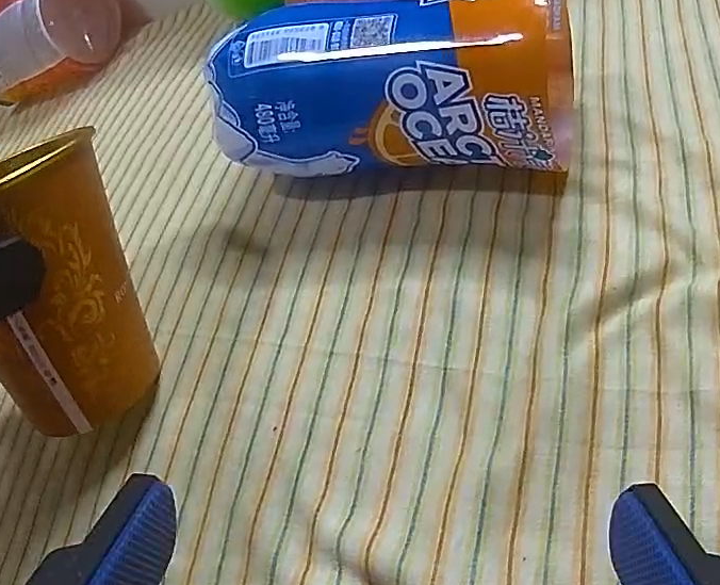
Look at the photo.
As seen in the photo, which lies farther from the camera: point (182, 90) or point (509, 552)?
point (182, 90)
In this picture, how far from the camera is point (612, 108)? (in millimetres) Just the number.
221
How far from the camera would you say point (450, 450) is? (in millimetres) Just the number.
171
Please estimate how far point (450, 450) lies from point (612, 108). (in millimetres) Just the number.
139
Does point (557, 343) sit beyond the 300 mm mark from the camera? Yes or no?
No.
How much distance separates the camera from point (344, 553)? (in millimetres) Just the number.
162
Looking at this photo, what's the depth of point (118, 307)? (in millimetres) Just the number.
187
